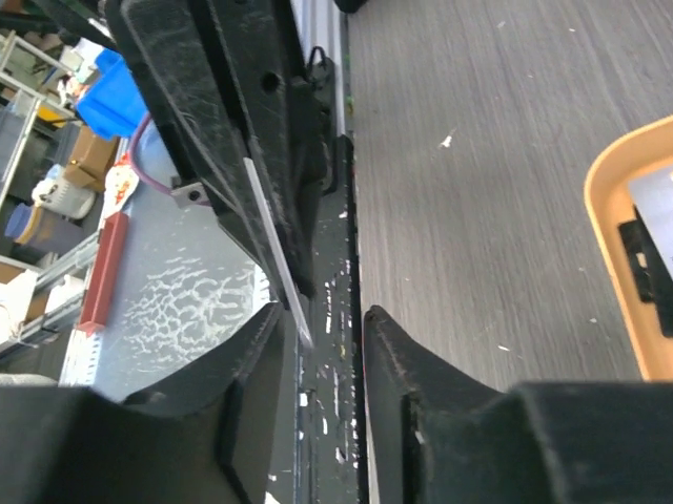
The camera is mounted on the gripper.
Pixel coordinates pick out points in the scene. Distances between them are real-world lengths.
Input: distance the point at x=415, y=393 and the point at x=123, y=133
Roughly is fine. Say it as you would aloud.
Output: ninety-seven centimetres
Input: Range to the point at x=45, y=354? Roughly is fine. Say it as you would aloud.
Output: eighty-five centimetres
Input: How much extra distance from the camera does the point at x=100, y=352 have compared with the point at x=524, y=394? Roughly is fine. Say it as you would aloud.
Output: sixty-three centimetres
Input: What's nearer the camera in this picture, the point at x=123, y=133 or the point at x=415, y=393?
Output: the point at x=415, y=393
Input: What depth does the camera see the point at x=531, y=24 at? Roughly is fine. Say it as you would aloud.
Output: thirty-nine centimetres
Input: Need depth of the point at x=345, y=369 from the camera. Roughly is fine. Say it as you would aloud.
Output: thirty-eight centimetres
